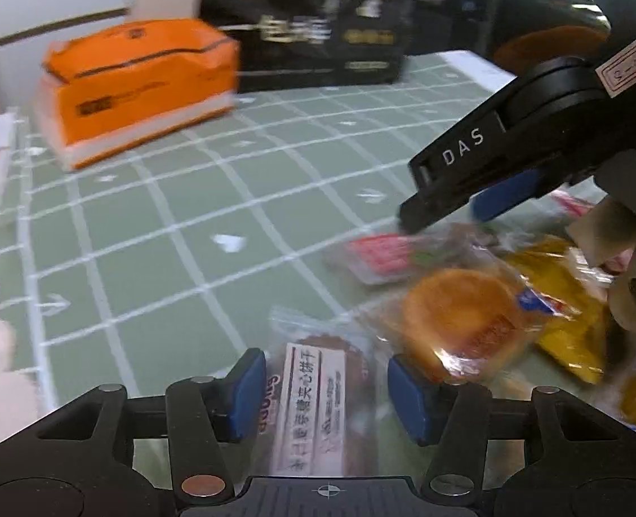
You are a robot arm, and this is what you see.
How far does point <471, 295> sit from point <209, 273> (inches)?
Answer:
About 4.9 inches.
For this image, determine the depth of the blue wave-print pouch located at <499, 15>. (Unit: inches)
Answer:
Not found.
What's the depth of the yellow packet located at <568, 306> in this frame (inches)?
Answer:
About 7.3 inches.
Give a pixel on an orange tissue pack, and its distance along the optical axis in inches.
Answer:
<140, 87>, 10.6 inches
Where in the image can you see the mat?
Answer:
<191, 239>
Locate a white label with one point.
Answer:
<315, 397>
